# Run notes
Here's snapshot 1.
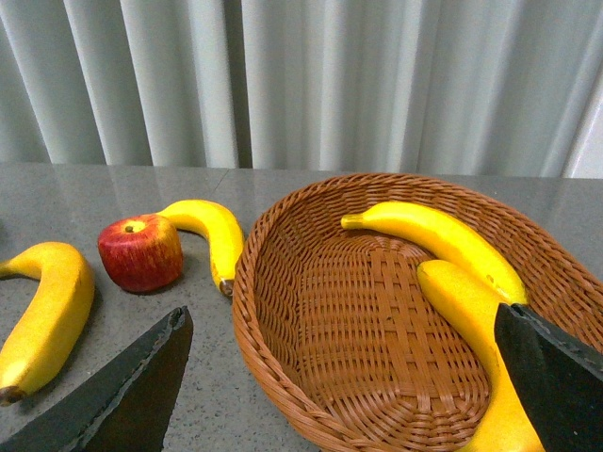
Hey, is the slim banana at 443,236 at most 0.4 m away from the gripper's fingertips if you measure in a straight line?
yes
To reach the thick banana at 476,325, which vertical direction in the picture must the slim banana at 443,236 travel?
down
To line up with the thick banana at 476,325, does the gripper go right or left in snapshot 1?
right
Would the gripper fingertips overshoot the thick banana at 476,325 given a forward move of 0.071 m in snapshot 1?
no
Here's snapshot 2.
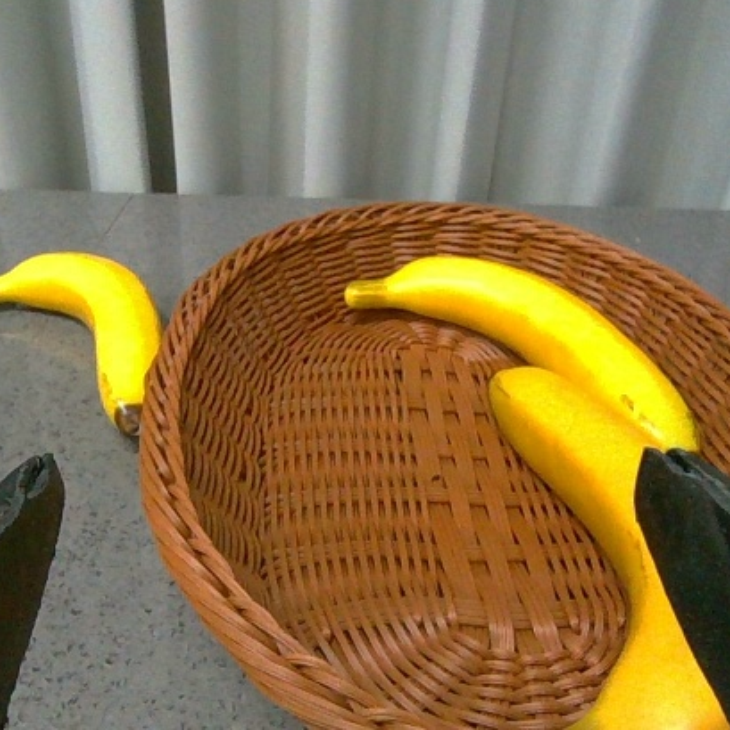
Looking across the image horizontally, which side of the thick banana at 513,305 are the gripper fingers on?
left
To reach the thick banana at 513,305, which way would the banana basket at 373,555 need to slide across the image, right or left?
right
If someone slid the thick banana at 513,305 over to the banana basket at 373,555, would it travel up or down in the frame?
down
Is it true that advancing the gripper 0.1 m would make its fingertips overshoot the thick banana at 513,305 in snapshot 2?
no
